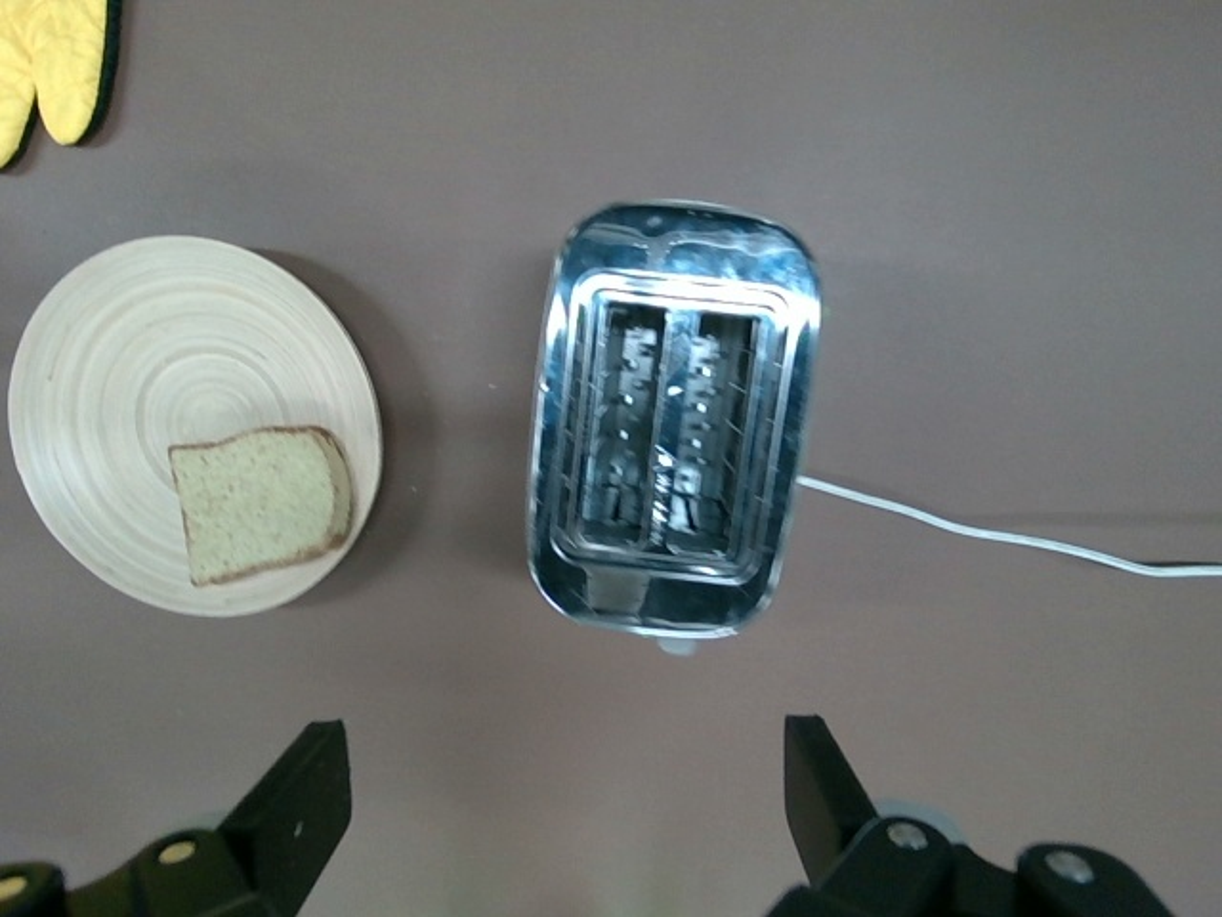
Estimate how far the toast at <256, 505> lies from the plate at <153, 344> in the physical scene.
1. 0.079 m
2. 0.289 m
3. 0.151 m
3. 0.151 m
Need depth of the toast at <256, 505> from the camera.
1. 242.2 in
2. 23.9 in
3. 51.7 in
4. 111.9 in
2. 23.9 in
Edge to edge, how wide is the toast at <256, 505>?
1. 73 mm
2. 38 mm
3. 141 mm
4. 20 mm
3. 141 mm
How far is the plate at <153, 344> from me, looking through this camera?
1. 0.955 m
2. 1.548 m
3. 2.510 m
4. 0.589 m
4. 0.589 m
